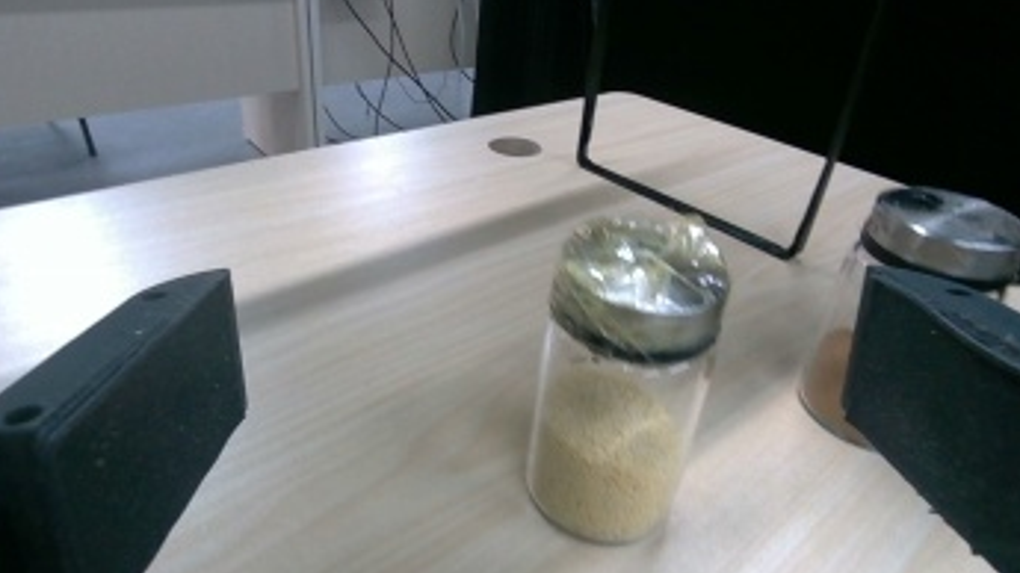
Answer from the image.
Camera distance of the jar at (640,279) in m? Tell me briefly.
Somewhere near 0.195 m.
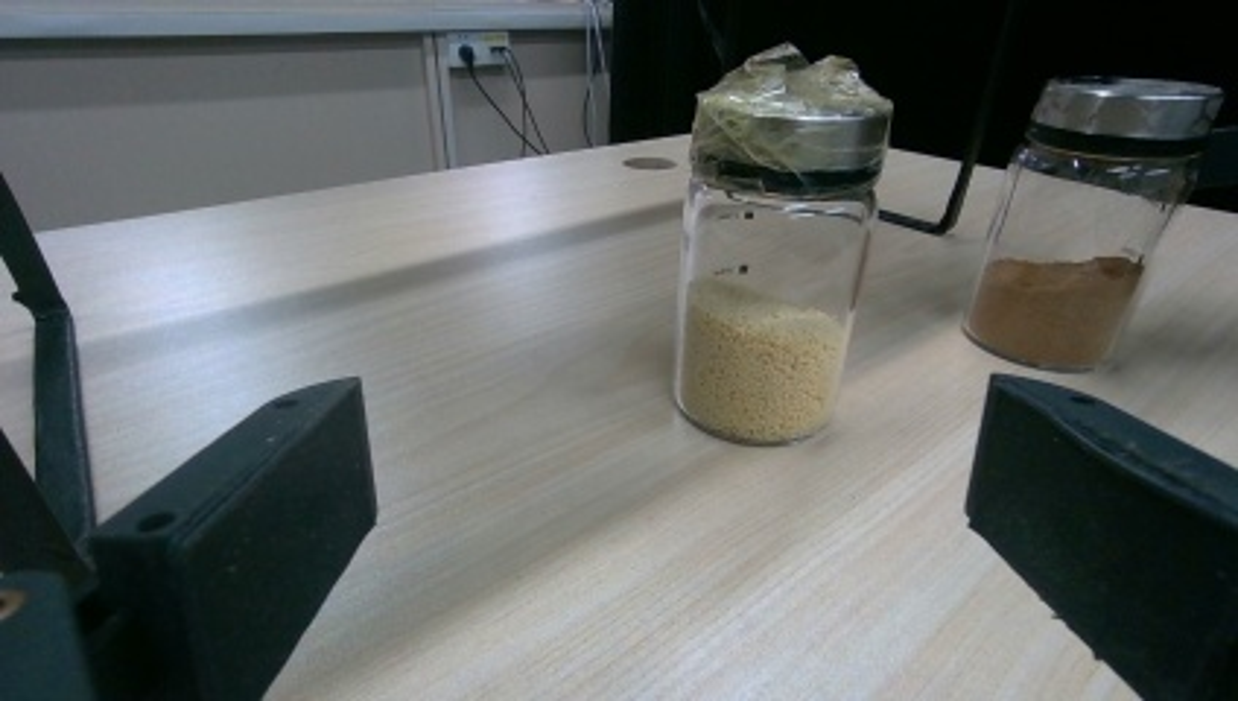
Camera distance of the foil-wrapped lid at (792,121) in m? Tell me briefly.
Somewhere near 0.164 m.
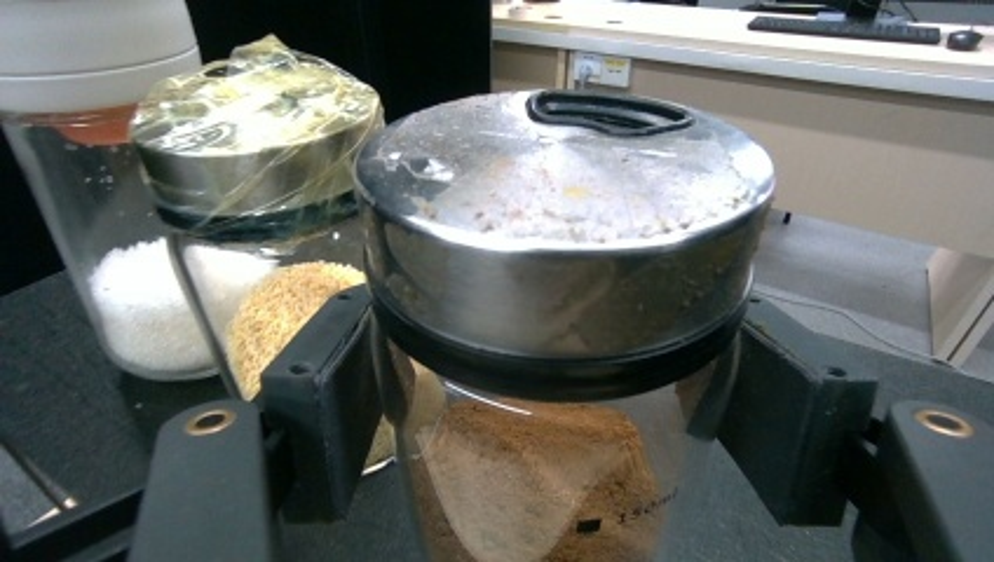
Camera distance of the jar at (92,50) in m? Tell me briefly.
Somewhere near 0.130 m.
